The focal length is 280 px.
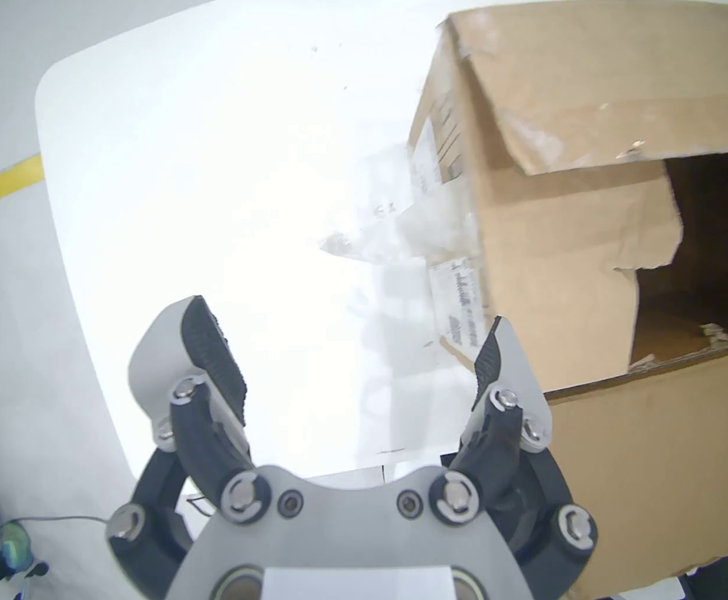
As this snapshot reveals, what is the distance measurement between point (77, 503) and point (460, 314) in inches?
69.15

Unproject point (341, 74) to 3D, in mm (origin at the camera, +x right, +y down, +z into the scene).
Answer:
(-26, -254, 308)

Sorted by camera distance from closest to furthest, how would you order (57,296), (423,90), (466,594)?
(466,594)
(423,90)
(57,296)

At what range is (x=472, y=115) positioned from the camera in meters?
0.161

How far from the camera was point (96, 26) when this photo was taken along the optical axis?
0.976ft

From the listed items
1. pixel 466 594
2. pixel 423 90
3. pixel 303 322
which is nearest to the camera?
pixel 466 594

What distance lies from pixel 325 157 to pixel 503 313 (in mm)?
258

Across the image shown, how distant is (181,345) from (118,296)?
0.357m

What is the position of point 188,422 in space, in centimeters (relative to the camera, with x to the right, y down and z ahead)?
(-4.4, 3.1, 6.7)

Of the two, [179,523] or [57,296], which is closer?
[179,523]

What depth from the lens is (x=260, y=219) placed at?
1.060 ft

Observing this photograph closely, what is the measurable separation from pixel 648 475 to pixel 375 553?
228 millimetres

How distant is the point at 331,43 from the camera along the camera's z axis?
1.000 ft

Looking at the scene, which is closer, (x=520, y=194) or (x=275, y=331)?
(x=520, y=194)

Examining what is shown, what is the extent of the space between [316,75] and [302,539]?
39.7cm

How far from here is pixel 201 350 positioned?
0.283 feet

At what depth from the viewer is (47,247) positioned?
92.7cm

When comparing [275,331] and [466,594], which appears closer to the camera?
[466,594]

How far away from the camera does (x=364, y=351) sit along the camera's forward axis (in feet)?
1.116

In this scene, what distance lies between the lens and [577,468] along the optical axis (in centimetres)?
16.8

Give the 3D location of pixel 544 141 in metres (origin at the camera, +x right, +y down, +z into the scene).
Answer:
(0.106, -0.093, 0.163)

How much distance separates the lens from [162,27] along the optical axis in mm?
299

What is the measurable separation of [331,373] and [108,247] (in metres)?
0.317
